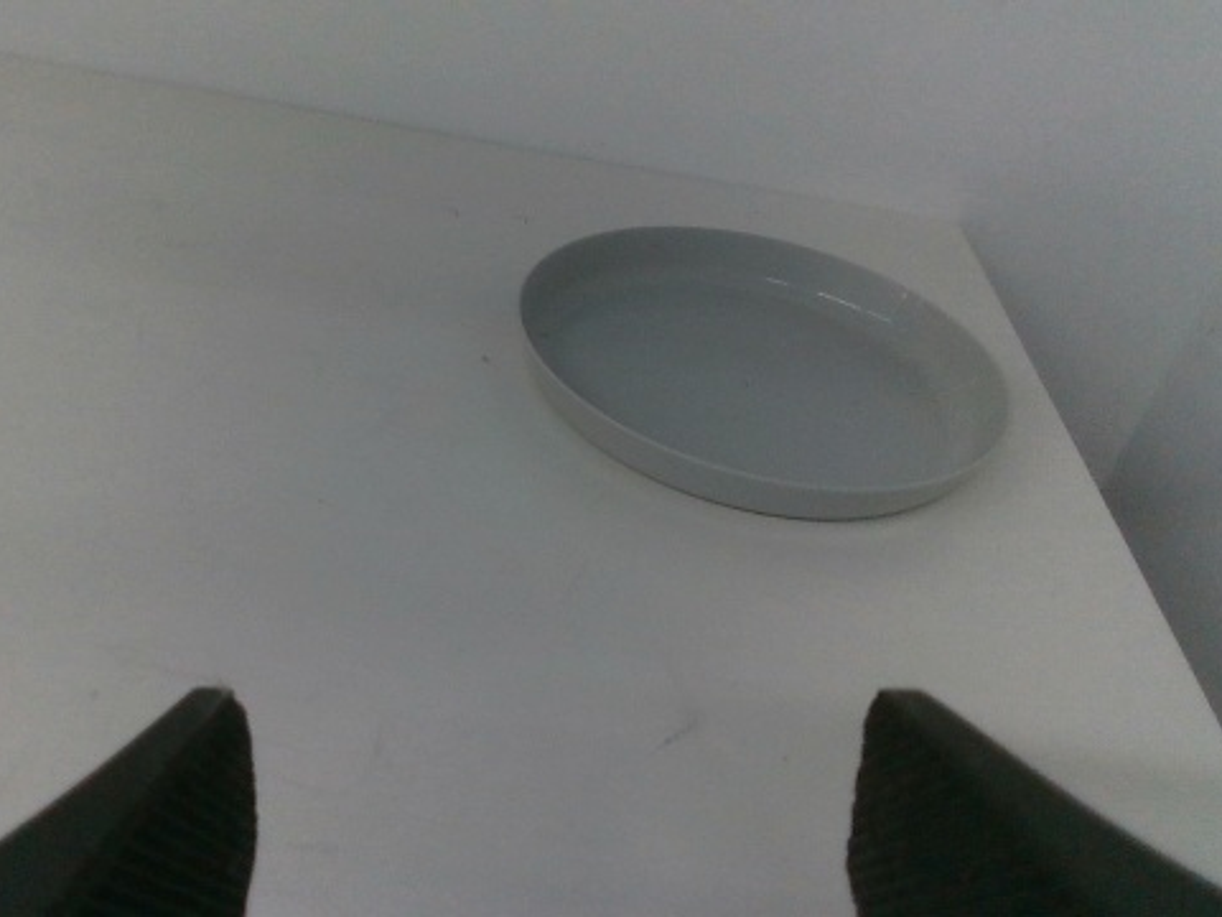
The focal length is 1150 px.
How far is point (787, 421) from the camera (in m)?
0.423
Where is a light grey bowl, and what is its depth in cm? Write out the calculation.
Location: (747, 365)
Edge pixels: (521, 314), (998, 434)
Size in pixels = √((998 − 521)² + (434 − 314)²) = 492 px
Physical size ≈ 18.0 cm
Distance = focal length × physical size / size in pixels = 1150 × 18.0 / 492 = 42.1 cm
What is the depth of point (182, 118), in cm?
58.2
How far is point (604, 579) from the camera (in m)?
0.340
